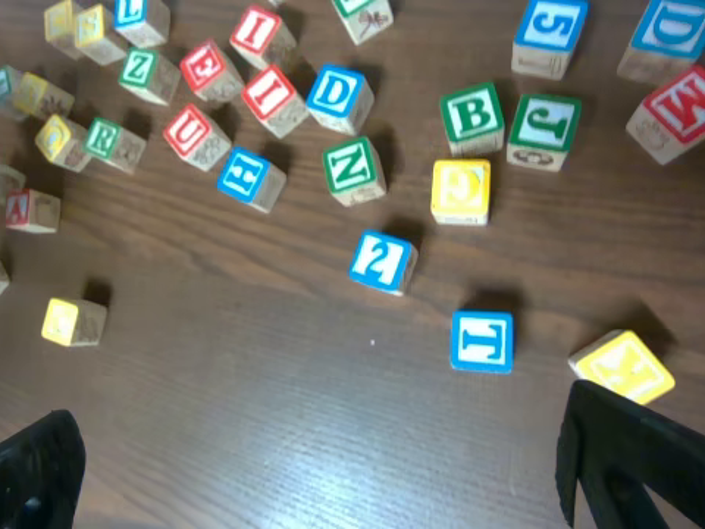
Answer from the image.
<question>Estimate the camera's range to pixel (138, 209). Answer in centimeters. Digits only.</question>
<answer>36.2</answer>
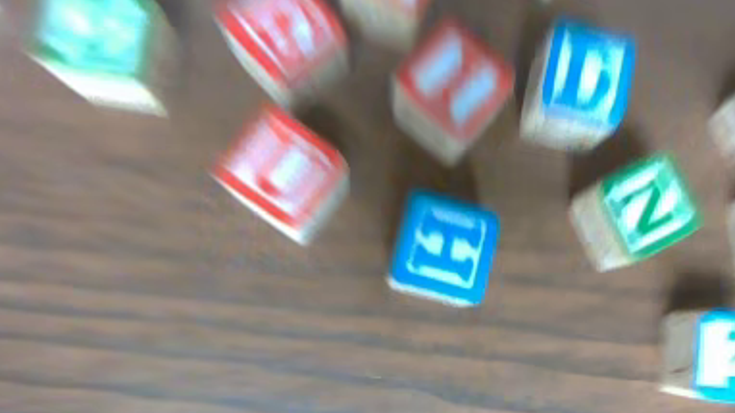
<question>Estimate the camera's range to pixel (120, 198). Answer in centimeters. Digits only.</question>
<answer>23.5</answer>
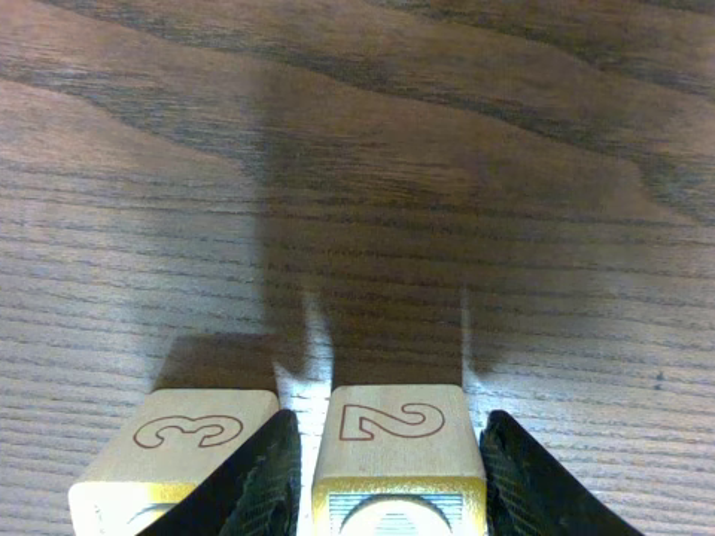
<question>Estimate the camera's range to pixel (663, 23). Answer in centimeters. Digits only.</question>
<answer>8.5</answer>
